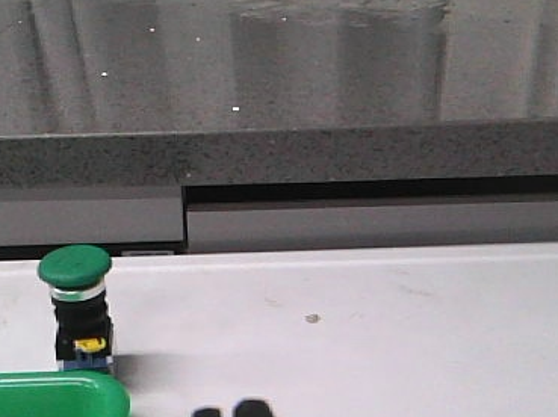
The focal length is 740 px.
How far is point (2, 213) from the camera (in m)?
0.55
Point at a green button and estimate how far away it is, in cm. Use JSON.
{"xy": [74, 266], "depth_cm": 38.7}
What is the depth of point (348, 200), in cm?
55.4
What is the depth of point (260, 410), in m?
0.11
